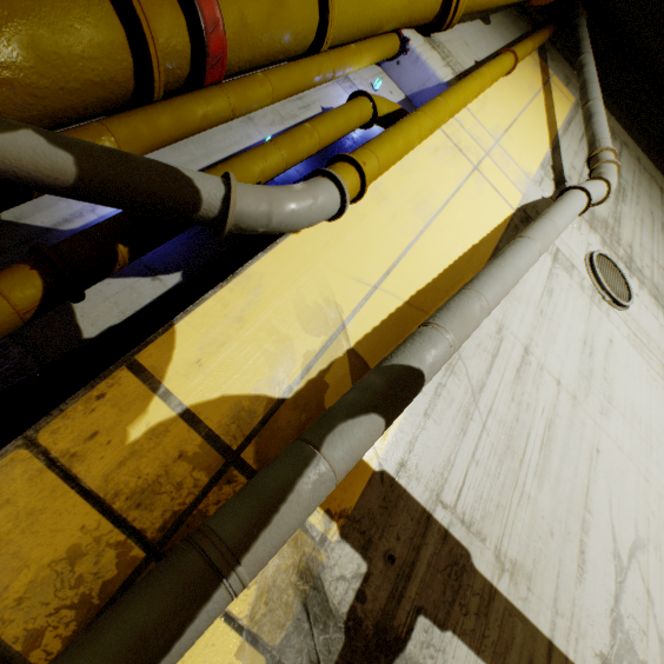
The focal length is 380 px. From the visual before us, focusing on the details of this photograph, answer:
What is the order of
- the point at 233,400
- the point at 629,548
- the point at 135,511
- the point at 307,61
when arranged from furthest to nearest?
the point at 307,61
the point at 629,548
the point at 233,400
the point at 135,511

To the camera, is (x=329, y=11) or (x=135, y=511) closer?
(x=135, y=511)

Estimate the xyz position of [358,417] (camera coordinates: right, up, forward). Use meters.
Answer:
(0.11, -0.36, 1.58)

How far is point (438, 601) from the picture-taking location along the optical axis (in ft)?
6.51

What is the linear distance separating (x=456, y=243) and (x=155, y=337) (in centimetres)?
271

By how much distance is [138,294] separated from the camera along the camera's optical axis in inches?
89.1

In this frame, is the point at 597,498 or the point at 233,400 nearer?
the point at 233,400

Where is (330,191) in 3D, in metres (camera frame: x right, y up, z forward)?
(-0.02, 0.82, 2.22)

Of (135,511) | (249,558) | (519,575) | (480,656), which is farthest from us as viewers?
(519,575)

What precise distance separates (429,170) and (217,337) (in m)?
2.85

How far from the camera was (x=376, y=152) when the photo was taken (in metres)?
2.62

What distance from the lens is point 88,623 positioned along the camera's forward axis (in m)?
1.27

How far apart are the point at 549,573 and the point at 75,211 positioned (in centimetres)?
377

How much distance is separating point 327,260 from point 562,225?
220 centimetres

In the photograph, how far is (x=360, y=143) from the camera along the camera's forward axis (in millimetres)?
4147

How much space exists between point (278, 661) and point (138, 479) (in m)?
0.94

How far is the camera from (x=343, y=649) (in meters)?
1.66

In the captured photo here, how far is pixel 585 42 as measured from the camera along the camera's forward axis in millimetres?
6620

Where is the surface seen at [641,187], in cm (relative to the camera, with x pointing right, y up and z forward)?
(594, 277, 760)

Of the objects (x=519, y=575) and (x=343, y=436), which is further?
(x=519, y=575)

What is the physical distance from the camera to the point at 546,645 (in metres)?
2.23

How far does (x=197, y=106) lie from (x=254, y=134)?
85cm

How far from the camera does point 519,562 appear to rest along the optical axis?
7.79 feet
